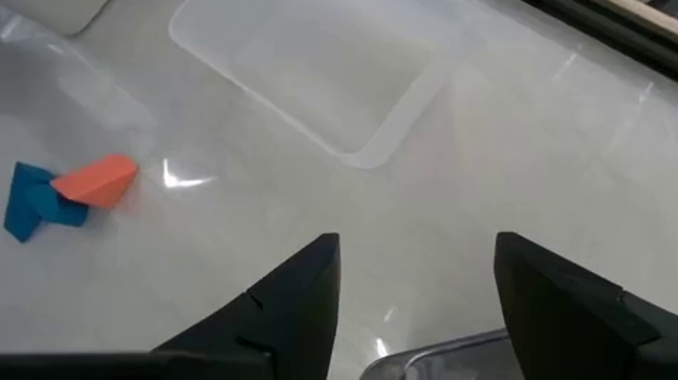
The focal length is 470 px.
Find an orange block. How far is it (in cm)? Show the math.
Location: (94, 187)
Opposite edges: (90, 165), (108, 206)
Size in pixels = √((108 − 90)² + (206 − 165)²) = 45 px
True size ≈ 3.6 cm
Depth = focal length × true size ÷ size in pixels = 470 × 3.6 ÷ 45 = 37.6 cm
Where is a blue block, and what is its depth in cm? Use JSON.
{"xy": [56, 209], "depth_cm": 36.1}
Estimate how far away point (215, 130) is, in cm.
38.4
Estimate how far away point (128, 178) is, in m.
0.38
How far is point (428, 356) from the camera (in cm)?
30.7
